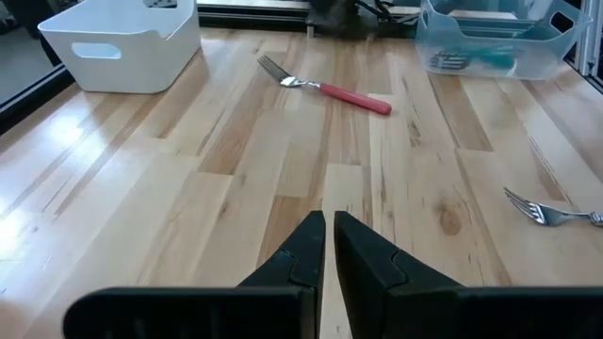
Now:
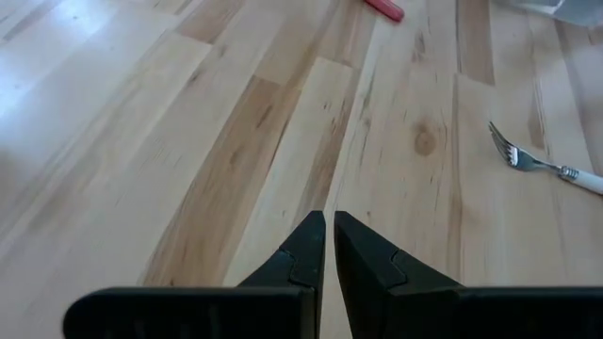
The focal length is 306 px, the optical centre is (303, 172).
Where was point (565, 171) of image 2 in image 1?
[596, 217]
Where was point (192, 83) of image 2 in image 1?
[223, 215]
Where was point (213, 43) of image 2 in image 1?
[233, 174]
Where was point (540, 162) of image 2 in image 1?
[566, 213]
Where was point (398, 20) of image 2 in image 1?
[387, 113]
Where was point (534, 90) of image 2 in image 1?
[531, 146]
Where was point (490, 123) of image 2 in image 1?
[504, 189]
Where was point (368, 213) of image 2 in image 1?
hidden
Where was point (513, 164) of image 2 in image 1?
[542, 221]
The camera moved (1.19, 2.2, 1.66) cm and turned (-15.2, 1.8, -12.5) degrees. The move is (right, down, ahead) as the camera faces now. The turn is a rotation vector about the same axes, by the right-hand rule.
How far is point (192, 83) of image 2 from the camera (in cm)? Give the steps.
Same point in image 1: (223, 215)
Lens distortion: small
Without the rotation = (223, 215) rotated by (15.2, -1.8, 12.5) degrees = (214, 114)
Parallax in y = 114 - 83 = 31 px
Pixels from centre = 114 - 172 = -58 px
Depth = (focal length · move down - pixels from centre · move ahead) / parallax = (306 · 2.2 - (-58) · 1.66) / 31 = (673.2 - (-96.28)) / 31 = 769.48 / 31 = 24.8 cm
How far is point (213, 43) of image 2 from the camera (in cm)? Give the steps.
Same point in image 1: (233, 174)
Lens distortion: small
Without the rotation = (233, 174) rotated by (15.2, -1.8, 12.5) degrees = (230, 74)
Parallax in y = 74 - 43 = 31 px
Pixels from centre = 74 - 172 = -98 px
Depth = (focal length · move down - pixels from centre · move ahead) / parallax = (306 · 2.2 - (-98) · 1.66) / 31 = (673.2 - (-162.68)) / 31 = 835.88 / 31 = 27.0 cm
